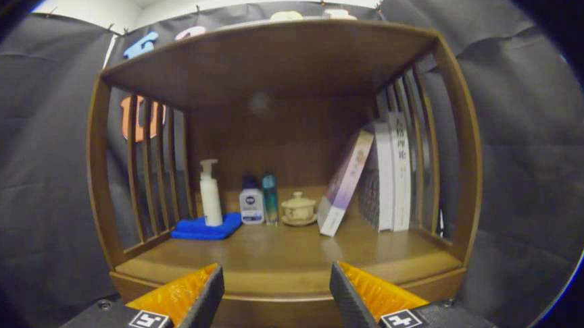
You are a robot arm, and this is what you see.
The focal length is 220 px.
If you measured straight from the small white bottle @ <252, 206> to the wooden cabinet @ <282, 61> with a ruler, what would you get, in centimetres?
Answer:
38.7
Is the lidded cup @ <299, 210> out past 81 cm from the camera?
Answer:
No.
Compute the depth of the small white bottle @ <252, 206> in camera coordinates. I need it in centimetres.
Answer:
53.0
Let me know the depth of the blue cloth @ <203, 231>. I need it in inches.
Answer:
16.6
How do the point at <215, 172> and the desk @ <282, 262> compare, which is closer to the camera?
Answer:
desk @ <282, 262>
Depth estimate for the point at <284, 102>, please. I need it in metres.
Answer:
0.560
